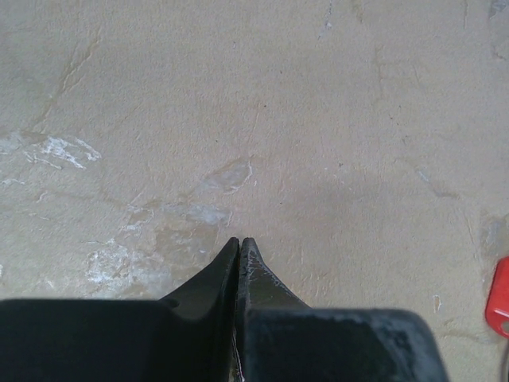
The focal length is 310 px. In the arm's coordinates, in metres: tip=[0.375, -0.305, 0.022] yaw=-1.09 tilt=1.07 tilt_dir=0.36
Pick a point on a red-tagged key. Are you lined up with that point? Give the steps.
Red-tagged key: pixel (497, 306)
Spot straight below the gripper: (239, 246)
Gap right in the picture ≈ 0.149 m
Gap up in the picture ≈ -0.033 m
Picture right, in the arm's axes = (cos(yaw), sin(yaw)) = (cos(-1.09), sin(-1.09)) = (0.462, -0.887)
Picture up, in the arm's axes = (-sin(yaw), cos(yaw)) = (0.887, 0.462)
Move = gap right × picture right + gap up × picture up = 0.149 × (0.462, -0.887) + (-0.033) × (0.887, 0.462) = (0.040, -0.147) m
Goal = tip + move = (0.375, -0.305) + (0.040, -0.147) = (0.415, -0.452) m
Distance to move = √(0.040² + (-0.147)²) = 0.152 m
Lined up (within 0.02 m)? 0.152 ≥ 0.02, so no
